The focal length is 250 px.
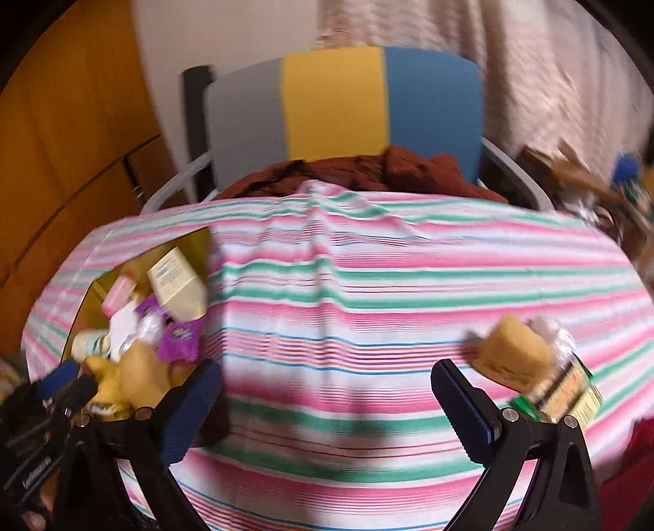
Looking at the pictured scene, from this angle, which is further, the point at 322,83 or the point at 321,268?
the point at 322,83

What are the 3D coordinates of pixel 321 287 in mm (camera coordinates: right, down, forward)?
(-5, 1, 281)

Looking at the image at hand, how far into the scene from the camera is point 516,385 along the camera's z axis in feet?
0.579

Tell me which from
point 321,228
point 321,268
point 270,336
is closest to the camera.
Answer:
point 270,336

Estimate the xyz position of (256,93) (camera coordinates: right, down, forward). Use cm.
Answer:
(-27.2, -75.6, 74.7)

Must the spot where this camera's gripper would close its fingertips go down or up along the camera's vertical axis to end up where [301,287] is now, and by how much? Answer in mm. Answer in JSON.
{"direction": "up", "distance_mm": 35}

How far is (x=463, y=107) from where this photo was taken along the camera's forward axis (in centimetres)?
64.2

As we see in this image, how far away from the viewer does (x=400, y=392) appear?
20.5cm

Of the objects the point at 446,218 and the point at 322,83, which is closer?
the point at 446,218

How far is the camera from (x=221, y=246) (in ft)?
1.248

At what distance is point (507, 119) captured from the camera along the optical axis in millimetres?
594

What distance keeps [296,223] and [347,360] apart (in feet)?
0.791

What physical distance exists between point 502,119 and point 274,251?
3.226ft

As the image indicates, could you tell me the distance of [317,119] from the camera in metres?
0.775

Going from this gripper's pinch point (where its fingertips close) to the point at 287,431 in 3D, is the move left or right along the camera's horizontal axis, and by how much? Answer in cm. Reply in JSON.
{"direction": "left", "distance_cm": 3.3}

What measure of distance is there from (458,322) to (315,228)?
222mm

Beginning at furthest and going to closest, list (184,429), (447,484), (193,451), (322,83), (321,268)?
(322,83) → (321,268) → (193,451) → (447,484) → (184,429)

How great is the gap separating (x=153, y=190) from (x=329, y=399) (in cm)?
146.8

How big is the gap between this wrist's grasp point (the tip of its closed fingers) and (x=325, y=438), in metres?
0.103

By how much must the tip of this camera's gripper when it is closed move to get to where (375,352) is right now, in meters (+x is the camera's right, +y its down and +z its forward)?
(0.047, 0.028, 0.107)

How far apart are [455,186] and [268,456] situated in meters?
0.508

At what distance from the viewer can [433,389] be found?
0.105 meters

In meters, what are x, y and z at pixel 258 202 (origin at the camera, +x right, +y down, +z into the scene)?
(-0.133, -0.165, 0.465)

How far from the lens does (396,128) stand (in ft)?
2.457

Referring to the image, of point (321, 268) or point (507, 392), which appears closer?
point (507, 392)

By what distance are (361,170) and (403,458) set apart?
0.747m

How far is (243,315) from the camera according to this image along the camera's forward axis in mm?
277
